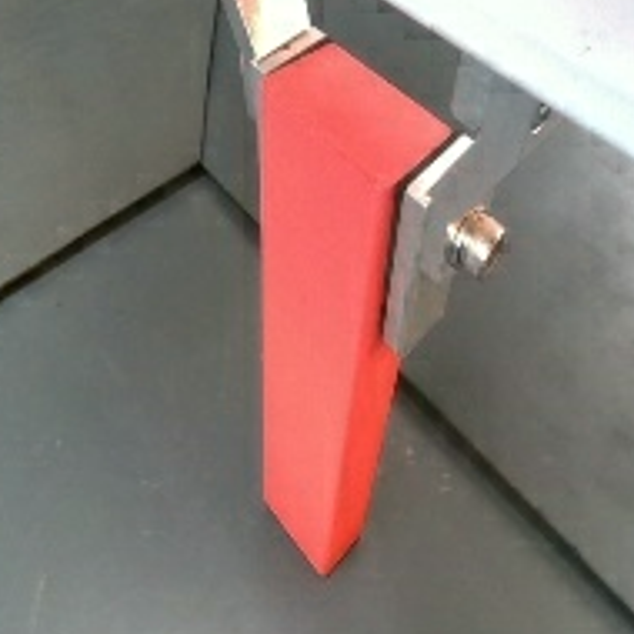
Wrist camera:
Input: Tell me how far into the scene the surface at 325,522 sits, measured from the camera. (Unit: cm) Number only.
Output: 19.8
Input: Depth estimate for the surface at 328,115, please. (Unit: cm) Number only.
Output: 12.3
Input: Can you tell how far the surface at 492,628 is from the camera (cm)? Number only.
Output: 21.1
